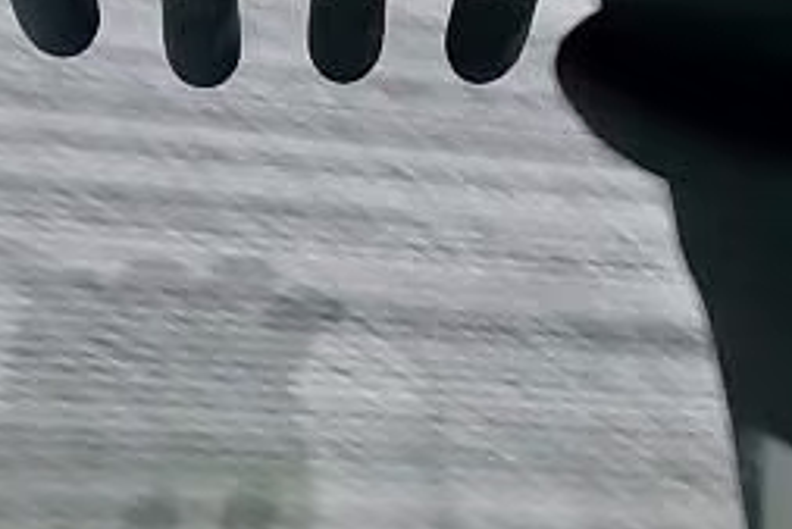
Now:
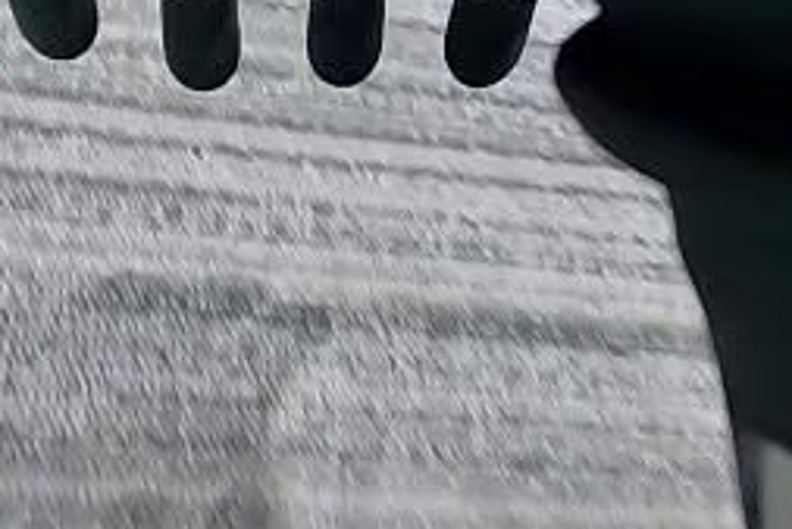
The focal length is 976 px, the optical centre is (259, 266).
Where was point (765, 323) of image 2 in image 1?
on the gripper
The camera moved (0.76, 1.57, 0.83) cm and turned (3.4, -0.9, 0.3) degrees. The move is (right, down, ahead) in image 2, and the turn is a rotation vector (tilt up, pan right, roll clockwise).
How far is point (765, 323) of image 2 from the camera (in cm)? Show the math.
In image 1: it moves with the camera, so can't triangulate
Depth ≈ 6.5 cm
